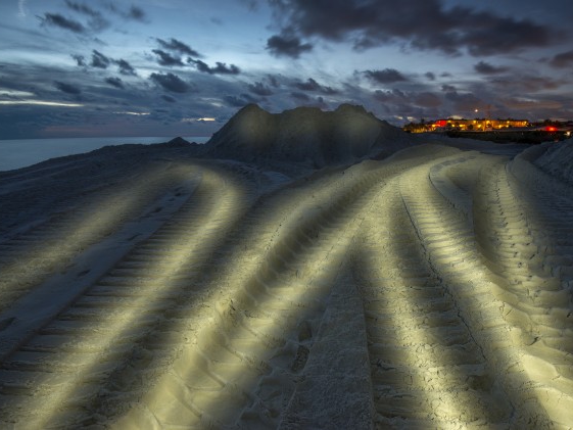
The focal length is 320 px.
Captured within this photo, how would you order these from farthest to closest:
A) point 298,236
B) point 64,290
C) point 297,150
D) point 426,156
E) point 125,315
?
point 297,150 → point 426,156 → point 298,236 → point 64,290 → point 125,315

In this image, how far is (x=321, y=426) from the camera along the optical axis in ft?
8.55

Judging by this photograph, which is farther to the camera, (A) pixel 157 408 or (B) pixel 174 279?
(B) pixel 174 279

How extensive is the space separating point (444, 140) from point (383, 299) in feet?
98.4

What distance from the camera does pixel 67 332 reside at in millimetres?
3869

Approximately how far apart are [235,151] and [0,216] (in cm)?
1620

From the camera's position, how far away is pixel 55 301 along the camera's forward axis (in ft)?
15.0

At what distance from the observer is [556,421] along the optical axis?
2.45 meters

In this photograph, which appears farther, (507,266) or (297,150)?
(297,150)

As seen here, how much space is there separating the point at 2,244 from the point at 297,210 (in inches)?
246

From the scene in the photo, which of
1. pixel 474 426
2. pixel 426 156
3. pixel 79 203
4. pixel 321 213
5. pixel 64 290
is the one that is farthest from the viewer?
pixel 426 156

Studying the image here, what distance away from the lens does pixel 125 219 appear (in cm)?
827

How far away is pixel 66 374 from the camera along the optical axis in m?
3.22

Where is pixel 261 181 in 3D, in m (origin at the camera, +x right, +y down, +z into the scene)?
(-0.99, -1.38, 13.25)

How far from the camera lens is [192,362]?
3335 millimetres

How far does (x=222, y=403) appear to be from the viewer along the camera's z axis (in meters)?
2.90

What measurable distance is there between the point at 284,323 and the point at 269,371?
0.77 m

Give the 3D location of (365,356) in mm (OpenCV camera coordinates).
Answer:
(798, 1436, 3266)

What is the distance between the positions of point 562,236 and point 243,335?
5590 millimetres

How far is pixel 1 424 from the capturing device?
2711 millimetres

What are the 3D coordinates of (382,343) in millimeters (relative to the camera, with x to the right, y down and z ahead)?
(1040, 1390, 3485)

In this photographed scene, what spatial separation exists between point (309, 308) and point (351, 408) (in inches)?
61.0

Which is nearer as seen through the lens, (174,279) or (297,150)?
(174,279)
